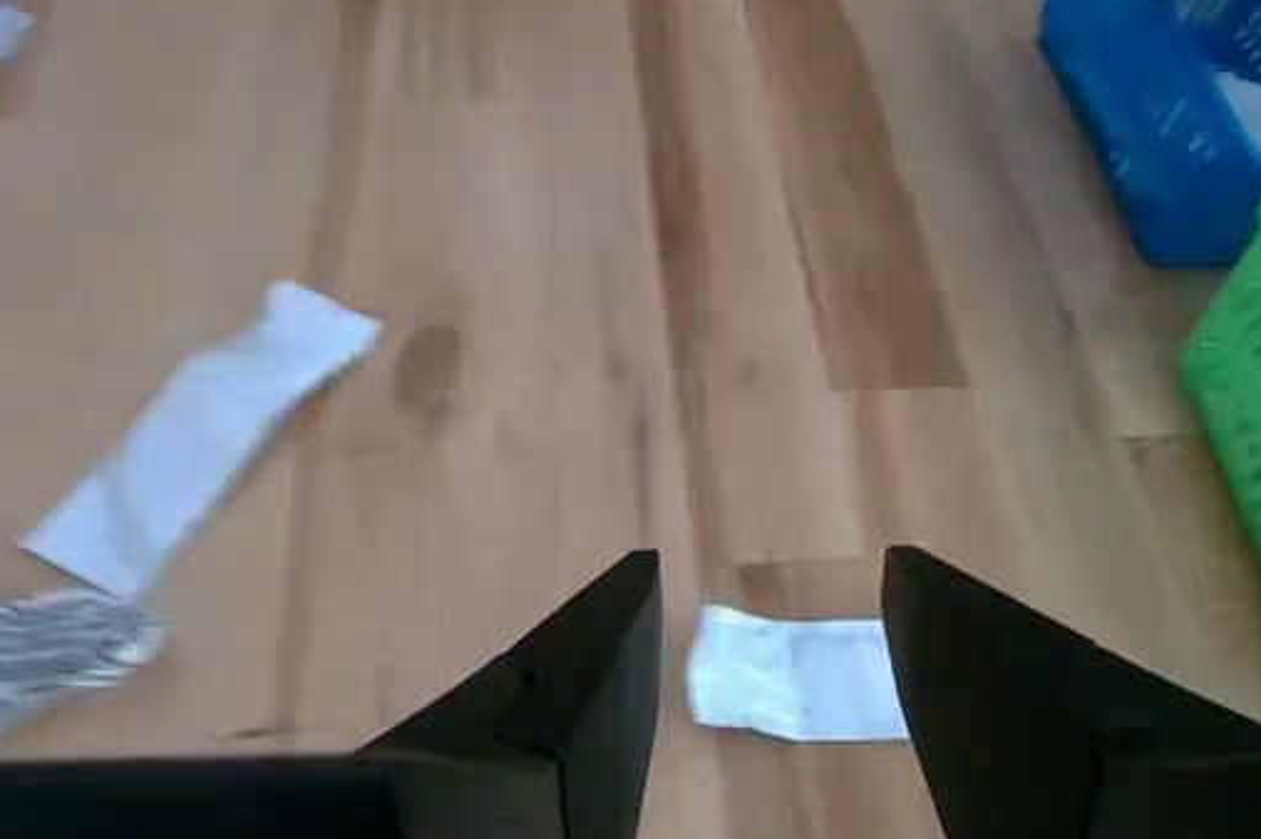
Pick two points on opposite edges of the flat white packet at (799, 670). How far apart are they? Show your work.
True span ≈ 2.7 cm
Opposite edges: (793, 741), (804, 622)
Span in the image = √((804 - 793)² + (741 - 622)²) = 120 px
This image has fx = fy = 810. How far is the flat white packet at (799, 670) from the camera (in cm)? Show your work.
Depth = focal length × true span / span in the image = 810 × 2.7 / 120 = 18.2 cm
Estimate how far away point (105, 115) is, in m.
0.235
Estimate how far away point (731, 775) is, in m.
0.177
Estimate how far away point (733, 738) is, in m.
0.181
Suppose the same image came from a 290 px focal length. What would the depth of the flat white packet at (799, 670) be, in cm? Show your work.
Depth = focal length × true span / span in the image = 290 × 2.7 / 120 = 6.5 cm
